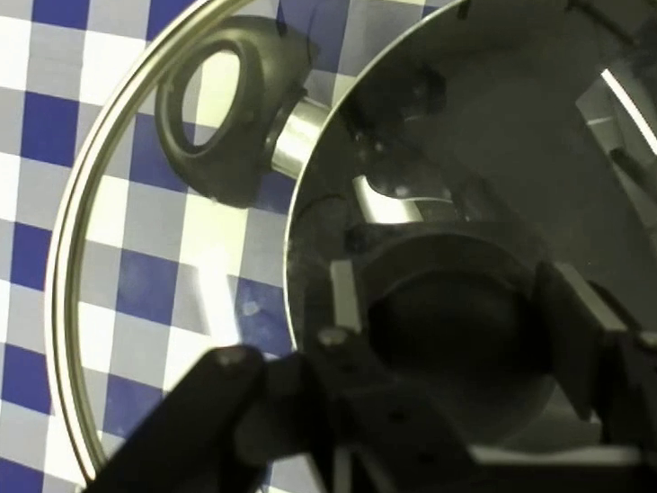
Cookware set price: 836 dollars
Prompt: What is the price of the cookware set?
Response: 836 dollars

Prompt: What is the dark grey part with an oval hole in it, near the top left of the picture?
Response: A pan handle

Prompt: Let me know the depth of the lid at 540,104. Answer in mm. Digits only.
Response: 204

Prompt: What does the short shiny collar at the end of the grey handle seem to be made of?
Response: It seems to be made of metal.

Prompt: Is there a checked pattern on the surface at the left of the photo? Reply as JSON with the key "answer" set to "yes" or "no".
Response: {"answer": "yes"}

